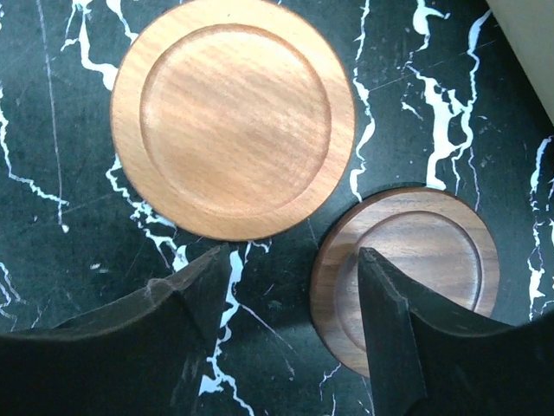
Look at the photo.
1. Give me the direct distance from the surface at column 380, row 318 to the surface at column 95, row 259. No need to be exact.
4 in
2. In this picture, how far from the camera is the surface at column 350, row 229? No need to be exact.
6 in
3. Which one is less deep in the scene, the surface at column 380, row 318 or the surface at column 447, row 47?
the surface at column 380, row 318
4. Tell me the distance from the viewpoint to the surface at column 311, row 348. No need to be exact.
7 in
5. Depth of the surface at column 149, row 142 from the viewer? No need to be exact.
6 in
6. distance camera the surface at column 413, row 68
No need to be exact.
6 in
